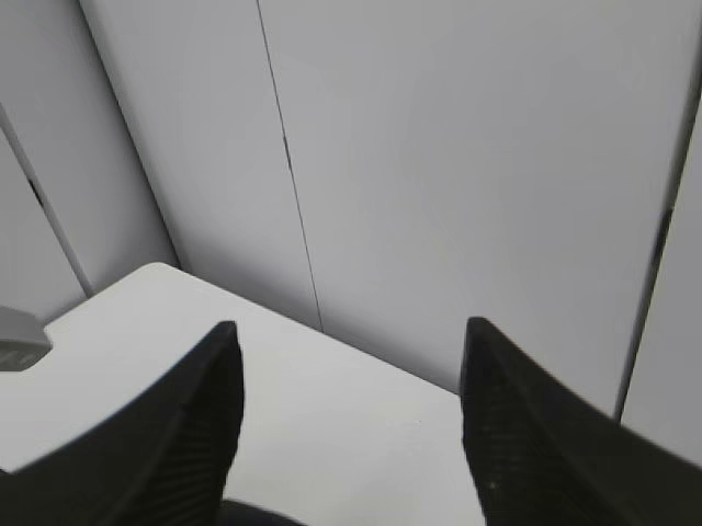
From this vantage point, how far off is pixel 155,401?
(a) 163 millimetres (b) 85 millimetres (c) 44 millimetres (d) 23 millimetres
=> (b)
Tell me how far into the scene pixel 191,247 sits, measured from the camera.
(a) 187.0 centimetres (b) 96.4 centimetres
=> (b)
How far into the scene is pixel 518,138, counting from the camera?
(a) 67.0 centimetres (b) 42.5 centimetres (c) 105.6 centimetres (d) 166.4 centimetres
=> (b)
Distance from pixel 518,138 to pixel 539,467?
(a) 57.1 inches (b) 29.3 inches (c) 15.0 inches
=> (c)
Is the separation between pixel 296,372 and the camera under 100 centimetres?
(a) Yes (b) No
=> (a)
